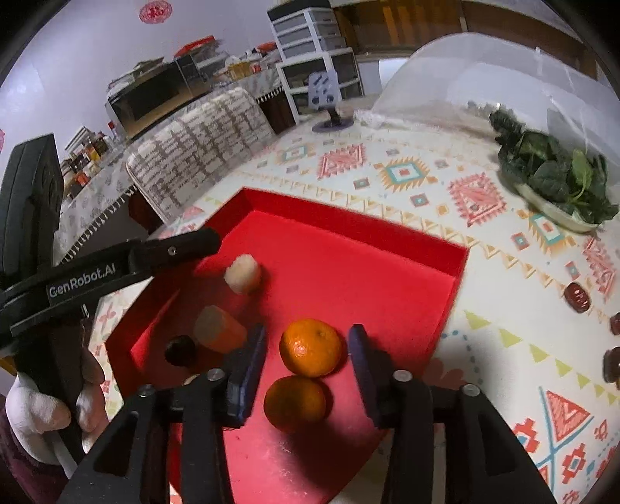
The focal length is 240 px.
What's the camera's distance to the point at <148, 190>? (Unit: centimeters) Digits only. 44.6
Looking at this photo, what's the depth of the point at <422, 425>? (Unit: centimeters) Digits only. 4.9
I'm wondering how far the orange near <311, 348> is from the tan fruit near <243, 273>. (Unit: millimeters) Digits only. 92
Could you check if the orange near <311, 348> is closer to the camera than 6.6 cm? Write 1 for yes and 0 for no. 0
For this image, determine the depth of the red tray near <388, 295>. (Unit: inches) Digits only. 6.4
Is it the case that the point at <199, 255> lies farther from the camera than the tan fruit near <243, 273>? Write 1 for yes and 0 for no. 0
